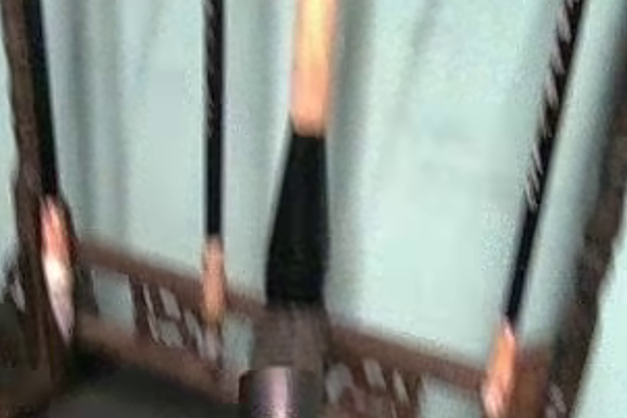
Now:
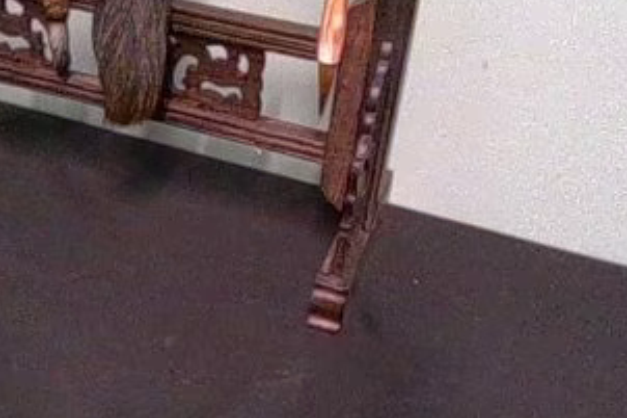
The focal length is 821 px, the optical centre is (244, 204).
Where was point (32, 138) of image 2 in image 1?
[178, 400]
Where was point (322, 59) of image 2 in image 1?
[487, 400]
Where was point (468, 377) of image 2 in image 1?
out of view
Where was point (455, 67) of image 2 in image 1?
[625, 385]
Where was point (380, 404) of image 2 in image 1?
out of view
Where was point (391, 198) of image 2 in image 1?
out of view
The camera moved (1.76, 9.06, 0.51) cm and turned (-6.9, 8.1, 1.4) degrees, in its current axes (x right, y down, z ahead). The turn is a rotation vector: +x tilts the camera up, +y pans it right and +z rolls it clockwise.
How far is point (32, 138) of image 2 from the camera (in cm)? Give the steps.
Match in image 1: (178, 400)
Lens distortion: small
Corrected for the turn = (178, 400) rotated by (6.9, -8.1, -1.4) degrees = (65, 304)
Parallax in y = 304 - 138 = 166 px
Pixels from centre = 304 - 204 = 100 px
Depth = (focal length * move down - pixels from centre * move ahead) / parallax = (821 * 9.06 - 100 * 0.51) / 166 = (7438.26 - 51) / 166 = 7387.26 / 166 = 44.5 cm
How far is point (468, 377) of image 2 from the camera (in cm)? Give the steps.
Match in image 1: out of view, so can't triangulate
Depth ≈ 31.8 cm
